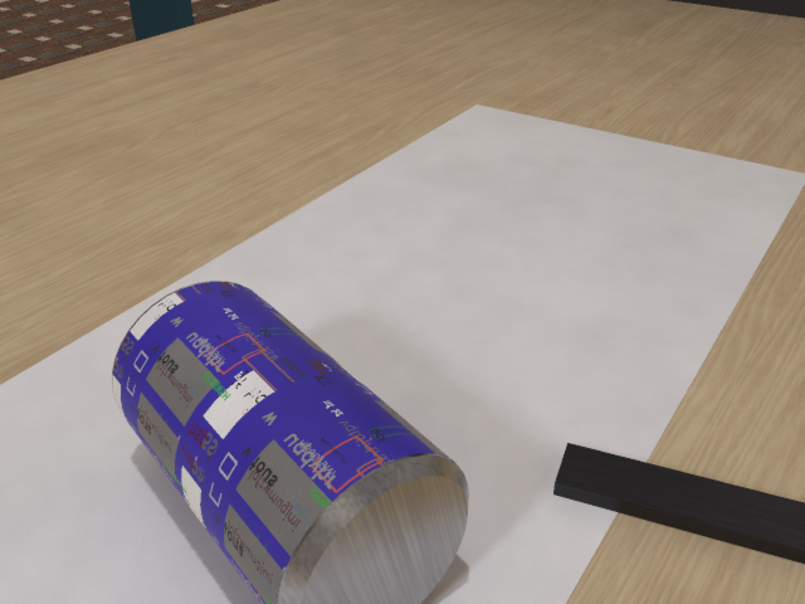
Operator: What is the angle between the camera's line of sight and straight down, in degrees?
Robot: 57
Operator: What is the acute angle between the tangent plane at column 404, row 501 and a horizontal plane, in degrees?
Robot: 90
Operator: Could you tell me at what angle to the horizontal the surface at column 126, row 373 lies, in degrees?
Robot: 63
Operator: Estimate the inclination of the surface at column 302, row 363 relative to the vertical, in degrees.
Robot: 72
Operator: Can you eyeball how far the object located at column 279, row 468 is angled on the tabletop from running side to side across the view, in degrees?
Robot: 52
